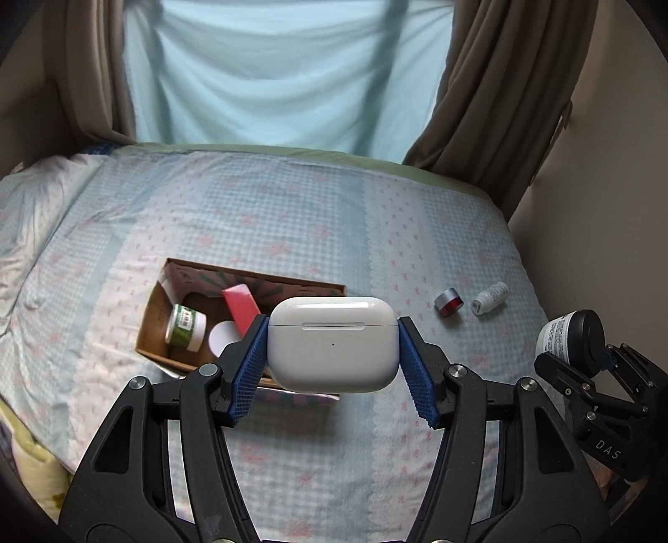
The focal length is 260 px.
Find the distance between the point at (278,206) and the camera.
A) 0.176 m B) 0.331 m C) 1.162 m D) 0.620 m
D) 0.620 m
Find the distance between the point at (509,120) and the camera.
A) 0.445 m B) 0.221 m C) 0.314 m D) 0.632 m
D) 0.632 m
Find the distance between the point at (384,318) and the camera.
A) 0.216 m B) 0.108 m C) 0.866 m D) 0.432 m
B) 0.108 m
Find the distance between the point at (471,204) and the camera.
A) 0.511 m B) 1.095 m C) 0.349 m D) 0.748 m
D) 0.748 m
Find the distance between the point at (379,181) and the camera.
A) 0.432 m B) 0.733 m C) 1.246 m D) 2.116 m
B) 0.733 m
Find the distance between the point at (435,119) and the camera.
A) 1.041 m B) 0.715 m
B) 0.715 m
